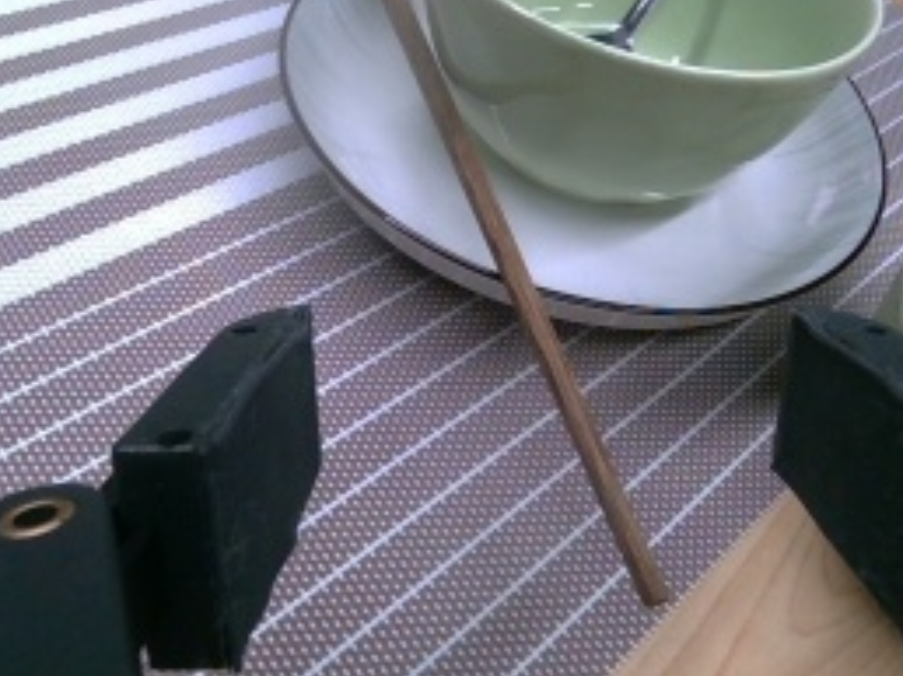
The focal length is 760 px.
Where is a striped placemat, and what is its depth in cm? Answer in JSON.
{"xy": [36, 197], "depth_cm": 20.4}
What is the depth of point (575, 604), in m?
0.16
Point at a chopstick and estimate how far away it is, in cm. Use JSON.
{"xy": [649, 583], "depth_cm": 12.9}
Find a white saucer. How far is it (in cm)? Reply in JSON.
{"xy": [642, 267], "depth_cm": 21.3}
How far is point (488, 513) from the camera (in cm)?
17.2
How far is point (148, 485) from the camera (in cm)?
6.9
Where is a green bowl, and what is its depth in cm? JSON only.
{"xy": [617, 124], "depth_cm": 17.6}
